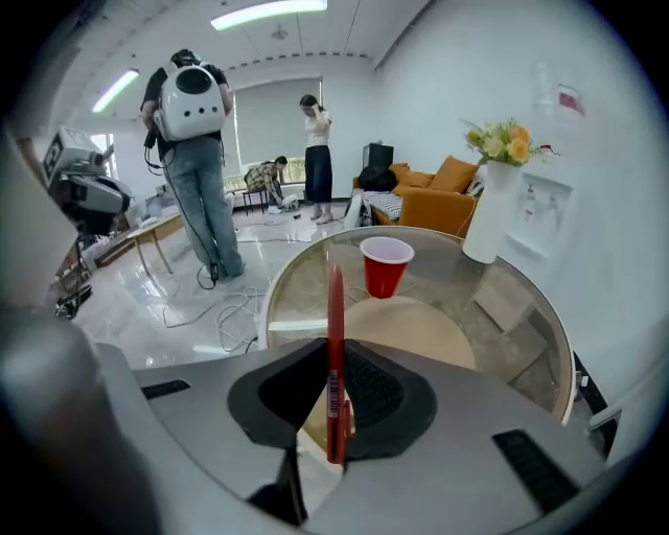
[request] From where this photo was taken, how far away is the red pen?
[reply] 10 cm
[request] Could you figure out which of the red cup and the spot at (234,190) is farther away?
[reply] The spot at (234,190)
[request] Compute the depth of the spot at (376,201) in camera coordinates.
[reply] 136 cm
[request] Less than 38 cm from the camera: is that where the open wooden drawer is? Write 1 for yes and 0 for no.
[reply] Not in the image
